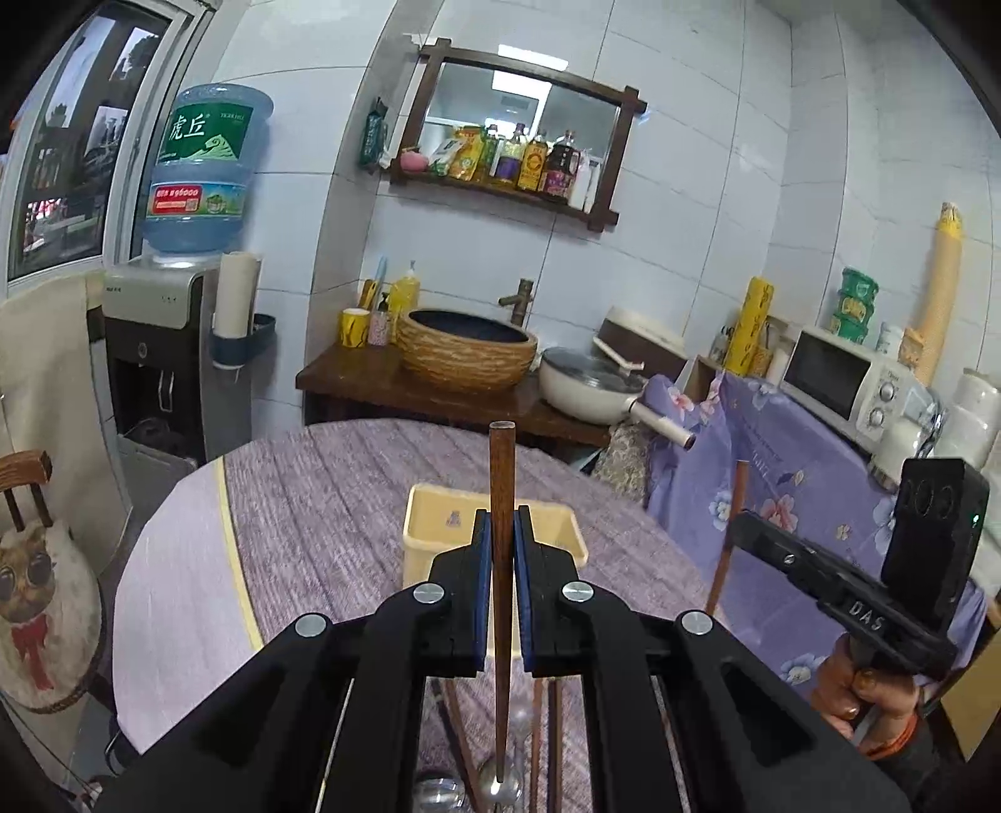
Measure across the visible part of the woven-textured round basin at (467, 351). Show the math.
True size ≈ 34.2 cm
Edges: (395, 338), (529, 367)
Apparent size = √((529 − 395)² + (367 − 338)²) = 137 px
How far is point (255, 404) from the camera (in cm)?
89.1
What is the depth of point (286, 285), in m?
0.775
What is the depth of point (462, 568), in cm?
8.6
